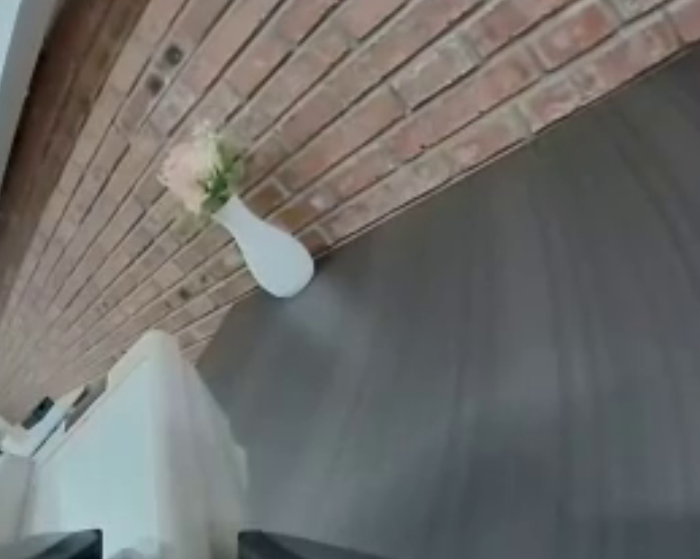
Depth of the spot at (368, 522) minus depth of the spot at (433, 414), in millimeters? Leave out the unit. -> -58
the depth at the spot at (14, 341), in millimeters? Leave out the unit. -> 1594
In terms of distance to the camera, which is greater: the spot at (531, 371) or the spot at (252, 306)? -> spot at (252, 306)
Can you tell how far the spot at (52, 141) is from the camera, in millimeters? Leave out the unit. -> 785
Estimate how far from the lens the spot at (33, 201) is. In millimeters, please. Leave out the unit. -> 923
